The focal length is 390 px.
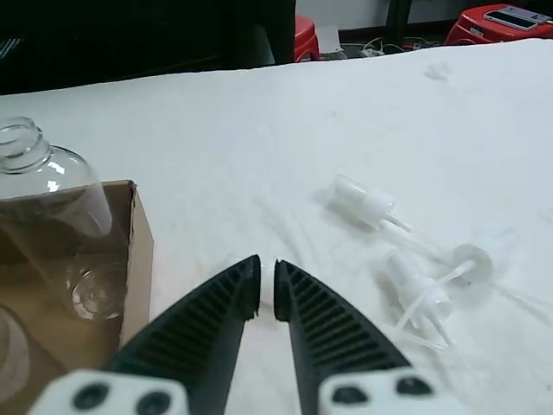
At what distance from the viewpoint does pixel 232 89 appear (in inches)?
14.82

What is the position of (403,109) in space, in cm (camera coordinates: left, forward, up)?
(-10.8, 35.3, 8.9)

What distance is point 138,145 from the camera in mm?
319

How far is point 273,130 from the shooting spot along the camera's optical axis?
33.3 cm

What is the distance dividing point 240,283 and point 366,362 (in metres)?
0.05

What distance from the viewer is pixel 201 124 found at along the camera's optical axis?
338mm

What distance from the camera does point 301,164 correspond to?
301 mm

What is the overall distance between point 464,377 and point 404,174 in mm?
149

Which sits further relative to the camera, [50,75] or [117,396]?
[50,75]

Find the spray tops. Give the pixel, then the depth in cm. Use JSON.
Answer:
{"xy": [364, 202], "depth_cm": 24.8}

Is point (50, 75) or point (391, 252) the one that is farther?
point (50, 75)

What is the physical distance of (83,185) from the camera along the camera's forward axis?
16.1 centimetres

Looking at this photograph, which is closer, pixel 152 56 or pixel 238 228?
pixel 238 228

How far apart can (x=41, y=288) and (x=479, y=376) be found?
0.24 meters

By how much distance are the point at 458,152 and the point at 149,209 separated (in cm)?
23.9

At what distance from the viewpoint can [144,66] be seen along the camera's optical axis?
21.59 inches

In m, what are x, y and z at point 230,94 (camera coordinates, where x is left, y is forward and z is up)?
(0.051, 0.370, 0.107)

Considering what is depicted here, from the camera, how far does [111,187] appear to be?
0.681 ft
